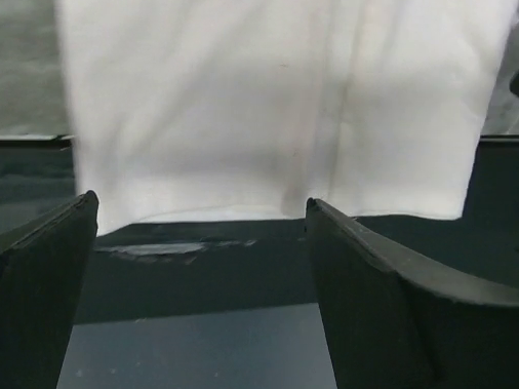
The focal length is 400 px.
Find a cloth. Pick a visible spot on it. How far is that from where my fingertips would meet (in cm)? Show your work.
Where the fingertips would meet: at (199, 205), depth ≈ 14.9 cm
Cloth: at (266, 60), depth ≈ 22.3 cm
Forward = object depth − fingertip depth = 22.3 − 14.9 = 7.4 cm
Right of the fingertips ≈ 3.4 cm
Down from the fingertips ≈ -7.2 cm
Straight-line distance = √(forward² + right² + down²) = √(7.4² + 3.4² + (-7.2)²) = 10.9 cm
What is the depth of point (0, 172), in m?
0.217
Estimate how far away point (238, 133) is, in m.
0.234
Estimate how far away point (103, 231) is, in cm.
22.9
